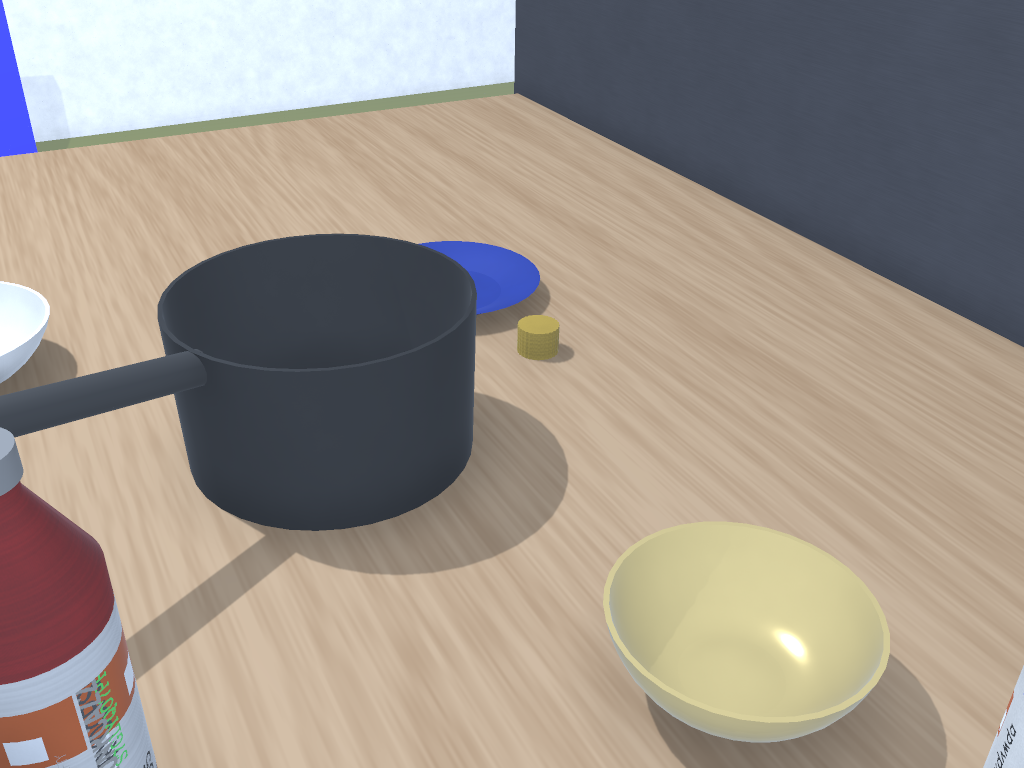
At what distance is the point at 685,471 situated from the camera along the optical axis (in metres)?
0.671

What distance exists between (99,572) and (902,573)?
443mm

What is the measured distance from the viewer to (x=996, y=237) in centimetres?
83.2

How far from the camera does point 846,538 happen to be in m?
0.613

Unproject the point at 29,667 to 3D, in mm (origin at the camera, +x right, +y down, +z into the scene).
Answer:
(-172, 101, 354)

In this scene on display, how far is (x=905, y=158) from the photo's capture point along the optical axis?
89.6cm

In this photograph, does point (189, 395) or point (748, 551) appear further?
point (189, 395)

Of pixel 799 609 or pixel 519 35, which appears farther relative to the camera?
pixel 519 35

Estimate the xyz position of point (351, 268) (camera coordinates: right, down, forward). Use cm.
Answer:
(-11.8, -8.5, 73.0)

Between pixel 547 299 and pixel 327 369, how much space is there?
0.375 metres

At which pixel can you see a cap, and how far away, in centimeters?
(538, 337), 78.8 centimeters

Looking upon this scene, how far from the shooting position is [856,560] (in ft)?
1.955

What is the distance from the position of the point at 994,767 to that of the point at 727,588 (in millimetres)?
180

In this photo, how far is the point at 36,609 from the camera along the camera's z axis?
350 mm

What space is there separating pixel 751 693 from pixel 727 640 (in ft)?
0.120

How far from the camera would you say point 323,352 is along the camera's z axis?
0.762 metres

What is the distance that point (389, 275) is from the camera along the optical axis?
28.62 inches
